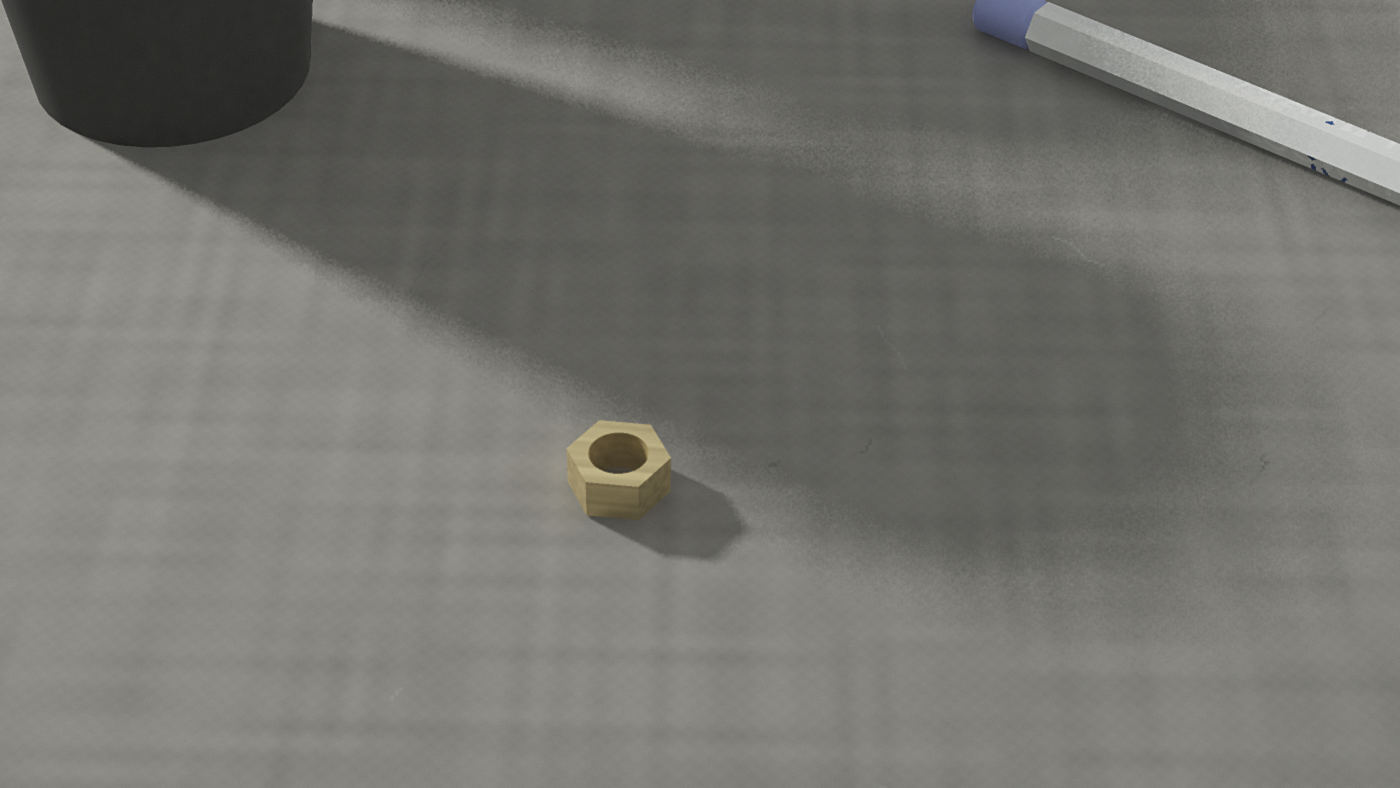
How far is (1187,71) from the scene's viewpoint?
1.335ft

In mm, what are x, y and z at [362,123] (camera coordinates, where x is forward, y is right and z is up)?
(408, -57, 46)

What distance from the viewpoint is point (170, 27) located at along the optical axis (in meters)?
0.383

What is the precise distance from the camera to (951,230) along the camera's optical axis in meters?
0.387

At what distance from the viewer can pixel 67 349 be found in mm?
363

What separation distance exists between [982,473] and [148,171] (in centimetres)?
14.9

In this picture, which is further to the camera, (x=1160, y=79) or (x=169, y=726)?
(x=1160, y=79)

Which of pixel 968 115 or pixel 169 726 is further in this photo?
pixel 968 115

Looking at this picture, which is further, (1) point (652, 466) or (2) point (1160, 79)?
(2) point (1160, 79)

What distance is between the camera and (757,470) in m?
0.345

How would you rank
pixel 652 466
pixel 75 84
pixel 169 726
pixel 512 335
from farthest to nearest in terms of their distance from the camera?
pixel 75 84, pixel 512 335, pixel 652 466, pixel 169 726

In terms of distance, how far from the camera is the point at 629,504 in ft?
1.099

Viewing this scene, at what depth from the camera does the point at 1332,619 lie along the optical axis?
32.5cm

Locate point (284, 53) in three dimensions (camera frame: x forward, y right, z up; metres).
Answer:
(0.403, -0.070, 0.057)

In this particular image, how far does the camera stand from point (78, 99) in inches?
15.63

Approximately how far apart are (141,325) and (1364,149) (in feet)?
0.647

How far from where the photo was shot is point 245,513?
1.106 ft

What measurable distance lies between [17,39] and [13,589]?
0.115 metres

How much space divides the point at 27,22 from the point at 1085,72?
0.179 metres

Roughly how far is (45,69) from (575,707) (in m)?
0.157

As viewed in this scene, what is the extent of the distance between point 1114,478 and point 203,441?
0.132 metres

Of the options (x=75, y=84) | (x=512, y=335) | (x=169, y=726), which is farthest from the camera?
(x=75, y=84)

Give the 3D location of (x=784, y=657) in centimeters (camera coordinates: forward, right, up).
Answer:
(31.8, 1.1, -3.5)
